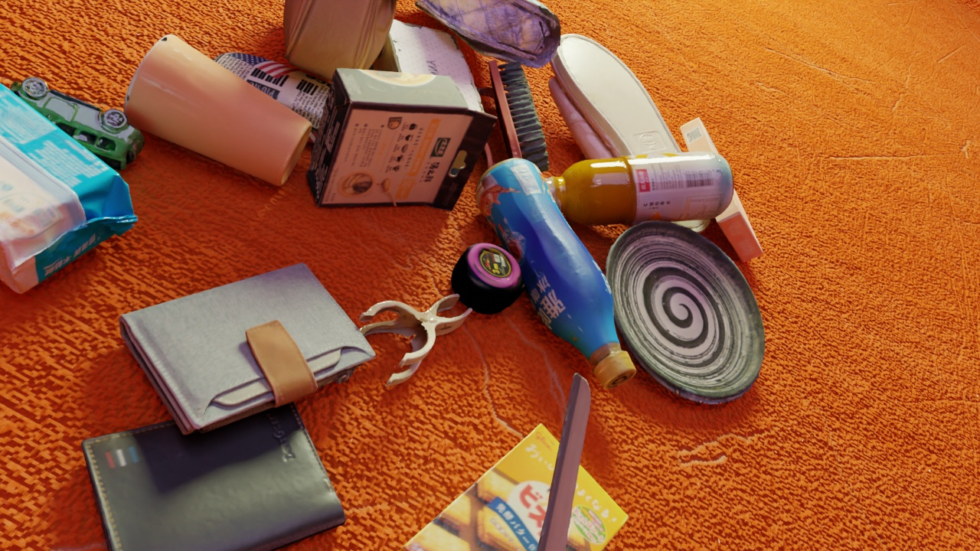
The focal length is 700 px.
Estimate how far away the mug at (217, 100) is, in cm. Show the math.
Edges: (137, 68), (295, 164)
Actual size ≈ 14.7 cm
Apparent size = √((295 − 137)² + (164 − 68)²) = 185 px
Distance = focal length × actual size / apparent size = 700 × 14.7 / 185 = 55.6 cm
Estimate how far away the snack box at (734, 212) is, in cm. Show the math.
Edges: (688, 122), (750, 259)
Actual size ≈ 16.9 cm
Apparent size = √((750 − 688)² + (259 − 122)²) = 150 px
Distance = focal length × actual size / apparent size = 700 × 16.9 / 150 = 78.9 cm
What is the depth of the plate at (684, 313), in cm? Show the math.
Edges: (684, 227), (684, 398)
Actual size ≈ 15.6 cm
Apparent size = 398 − 227 = 171 px
Distance = focal length × actual size / apparent size = 700 × 15.6 / 171 = 63.9 cm
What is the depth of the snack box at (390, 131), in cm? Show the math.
Edges: (314, 139), (488, 139)
Actual size ≈ 14.4 cm
Apparent size = 488 − 314 = 174 px
Distance = focal length × actual size / apparent size = 700 × 14.4 / 174 = 57.9 cm
